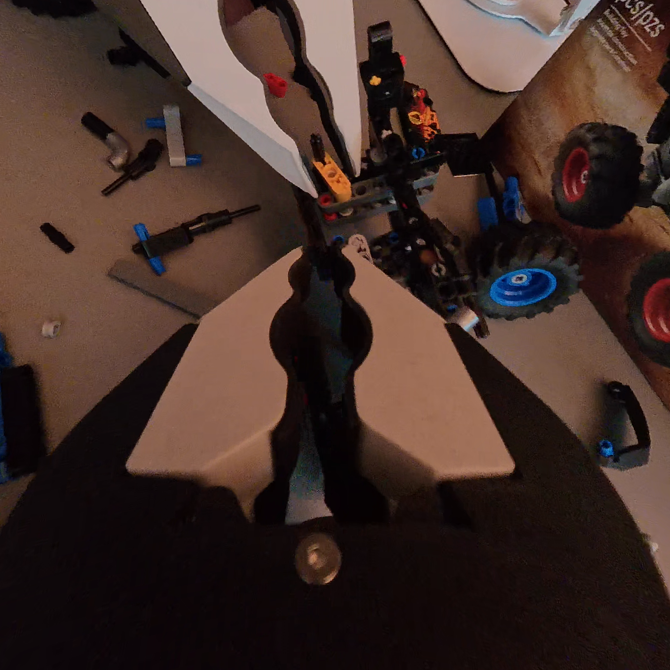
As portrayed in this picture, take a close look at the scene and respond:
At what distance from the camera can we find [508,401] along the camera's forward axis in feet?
0.259

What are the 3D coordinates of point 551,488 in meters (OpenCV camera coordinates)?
(0.034, 0.023, 0.066)

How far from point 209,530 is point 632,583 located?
5.5 centimetres

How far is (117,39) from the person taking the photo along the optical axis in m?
0.204

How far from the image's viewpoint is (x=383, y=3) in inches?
10.91

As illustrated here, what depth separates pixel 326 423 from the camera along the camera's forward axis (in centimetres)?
18.4

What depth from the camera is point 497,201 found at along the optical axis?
23.3cm

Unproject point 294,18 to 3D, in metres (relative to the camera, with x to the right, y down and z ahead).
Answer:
(-0.015, -0.115, 0.128)

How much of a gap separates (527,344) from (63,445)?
0.224 metres

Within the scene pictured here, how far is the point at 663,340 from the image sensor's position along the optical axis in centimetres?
22.5

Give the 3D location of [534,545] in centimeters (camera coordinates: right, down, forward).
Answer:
(2.7, 2.8, 5.9)

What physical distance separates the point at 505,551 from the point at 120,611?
0.047 meters

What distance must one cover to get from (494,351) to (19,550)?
21.2 centimetres

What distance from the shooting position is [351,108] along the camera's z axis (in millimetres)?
146

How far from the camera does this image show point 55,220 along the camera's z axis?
6.79 inches

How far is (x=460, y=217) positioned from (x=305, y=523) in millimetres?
189

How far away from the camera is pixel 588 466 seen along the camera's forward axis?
0.069 meters

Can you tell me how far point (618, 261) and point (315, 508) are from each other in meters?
0.210
